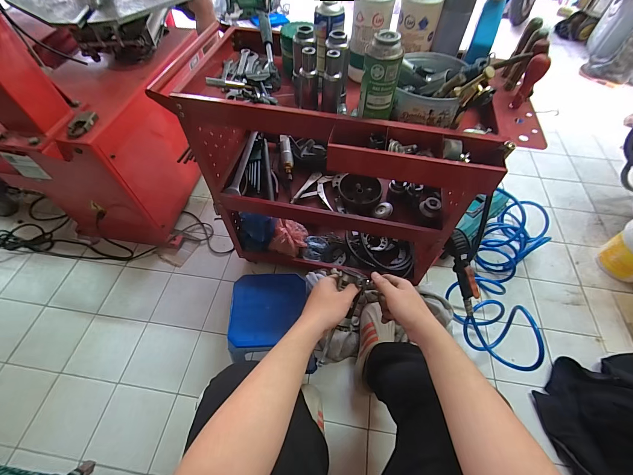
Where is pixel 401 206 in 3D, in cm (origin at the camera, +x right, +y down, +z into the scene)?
(26.5, -9.7, 91.0)

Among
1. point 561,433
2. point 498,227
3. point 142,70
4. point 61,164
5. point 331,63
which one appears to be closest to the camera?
point 331,63

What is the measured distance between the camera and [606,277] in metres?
1.242

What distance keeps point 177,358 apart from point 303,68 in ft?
3.173

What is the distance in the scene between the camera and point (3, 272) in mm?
1203

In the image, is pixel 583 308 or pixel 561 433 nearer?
pixel 561 433

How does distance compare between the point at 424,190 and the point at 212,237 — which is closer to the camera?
the point at 424,190

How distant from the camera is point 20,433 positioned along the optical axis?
2.870 feet

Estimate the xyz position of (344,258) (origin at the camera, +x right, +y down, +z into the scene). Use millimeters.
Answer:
(107, 82, 1129)

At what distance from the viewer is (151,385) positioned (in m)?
0.949

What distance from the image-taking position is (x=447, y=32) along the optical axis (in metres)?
0.676

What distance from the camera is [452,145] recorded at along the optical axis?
50.9 centimetres

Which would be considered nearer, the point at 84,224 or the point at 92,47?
the point at 92,47

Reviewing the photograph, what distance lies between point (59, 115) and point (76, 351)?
2.543 feet

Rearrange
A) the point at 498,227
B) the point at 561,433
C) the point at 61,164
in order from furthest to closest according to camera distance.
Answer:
1. the point at 498,227
2. the point at 61,164
3. the point at 561,433

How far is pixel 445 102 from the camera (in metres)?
0.569

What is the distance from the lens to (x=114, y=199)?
1.112 metres

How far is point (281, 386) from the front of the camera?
40.5 cm

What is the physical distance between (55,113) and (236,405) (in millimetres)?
995

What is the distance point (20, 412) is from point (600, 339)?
6.548 ft

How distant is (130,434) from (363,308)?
818mm

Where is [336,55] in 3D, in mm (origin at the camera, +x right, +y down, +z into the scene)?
(37, -339, 542)

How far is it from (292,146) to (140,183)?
847mm
